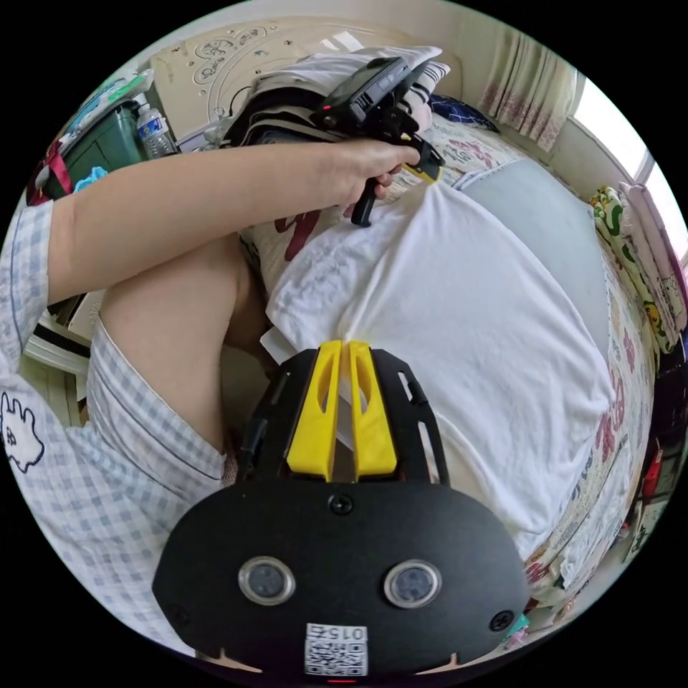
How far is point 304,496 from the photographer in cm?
4.6

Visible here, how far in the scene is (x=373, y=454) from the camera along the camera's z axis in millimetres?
63

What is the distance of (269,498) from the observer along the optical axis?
45 millimetres

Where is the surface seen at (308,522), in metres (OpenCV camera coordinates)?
(-0.009, 0.044, 0.040)

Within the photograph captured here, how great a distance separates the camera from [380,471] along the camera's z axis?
5.9 cm

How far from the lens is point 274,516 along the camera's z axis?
41 mm

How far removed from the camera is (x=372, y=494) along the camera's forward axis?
46 millimetres

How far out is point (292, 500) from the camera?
0.04 metres

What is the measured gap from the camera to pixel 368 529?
0.04 meters

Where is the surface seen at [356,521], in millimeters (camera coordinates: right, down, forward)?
(3, 43, 40)

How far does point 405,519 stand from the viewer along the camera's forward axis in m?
0.04
